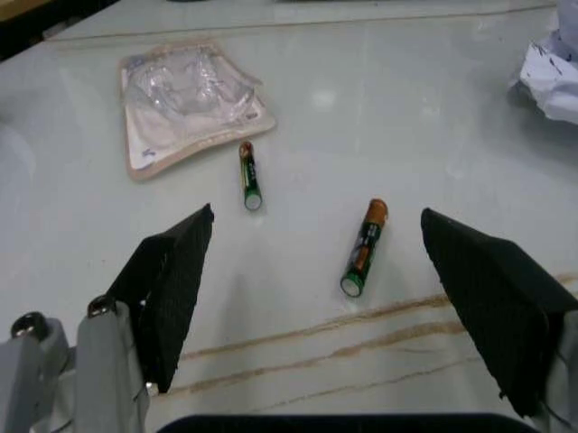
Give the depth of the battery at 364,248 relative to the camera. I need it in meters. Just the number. 0.127
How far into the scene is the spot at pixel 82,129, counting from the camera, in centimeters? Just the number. 23.1
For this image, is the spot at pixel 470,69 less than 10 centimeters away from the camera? No.
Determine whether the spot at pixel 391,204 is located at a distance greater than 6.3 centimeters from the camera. Yes.
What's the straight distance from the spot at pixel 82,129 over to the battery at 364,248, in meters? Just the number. 0.231
